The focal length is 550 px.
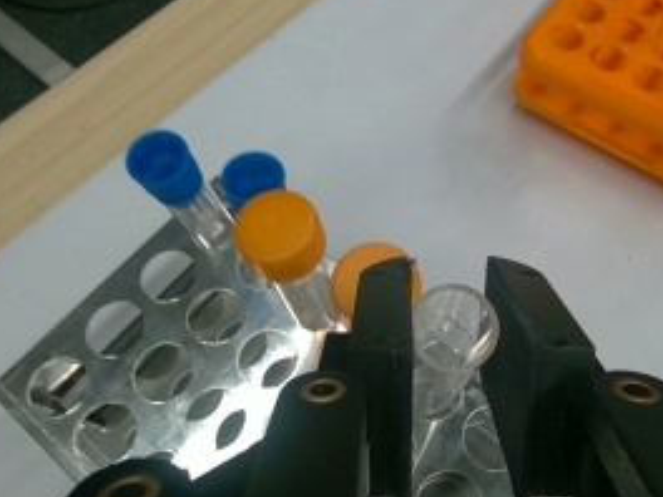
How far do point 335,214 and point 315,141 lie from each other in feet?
0.158

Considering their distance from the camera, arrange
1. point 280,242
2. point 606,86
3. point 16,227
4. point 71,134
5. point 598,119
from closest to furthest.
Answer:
point 280,242
point 606,86
point 598,119
point 16,227
point 71,134

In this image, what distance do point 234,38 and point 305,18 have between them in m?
0.056

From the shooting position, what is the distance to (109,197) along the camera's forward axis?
302 mm

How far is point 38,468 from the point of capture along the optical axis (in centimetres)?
24.2

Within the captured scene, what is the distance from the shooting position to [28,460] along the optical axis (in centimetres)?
24.4

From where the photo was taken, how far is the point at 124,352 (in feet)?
0.601

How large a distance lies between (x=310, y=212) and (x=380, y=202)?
15.3cm

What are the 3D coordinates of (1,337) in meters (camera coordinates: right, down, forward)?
(-0.153, 0.042, 0.272)

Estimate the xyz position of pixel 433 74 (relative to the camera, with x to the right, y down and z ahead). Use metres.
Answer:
(0.060, -0.102, 0.317)

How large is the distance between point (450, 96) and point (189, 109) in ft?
0.488

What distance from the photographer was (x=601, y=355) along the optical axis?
23.1 centimetres

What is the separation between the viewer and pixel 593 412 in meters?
0.067

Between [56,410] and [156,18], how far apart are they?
0.302 metres

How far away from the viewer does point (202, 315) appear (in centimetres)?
18.5

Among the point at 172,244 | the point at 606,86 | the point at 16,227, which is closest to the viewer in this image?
the point at 172,244

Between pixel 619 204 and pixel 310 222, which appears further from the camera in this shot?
pixel 619 204

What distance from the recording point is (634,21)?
25.6 centimetres

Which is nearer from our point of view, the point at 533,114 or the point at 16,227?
the point at 533,114

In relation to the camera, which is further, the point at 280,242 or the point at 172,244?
the point at 172,244

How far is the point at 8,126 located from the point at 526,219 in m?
0.317

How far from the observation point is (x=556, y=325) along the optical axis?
79 mm

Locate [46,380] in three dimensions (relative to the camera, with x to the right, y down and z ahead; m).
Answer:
(-0.089, 0.042, 0.182)
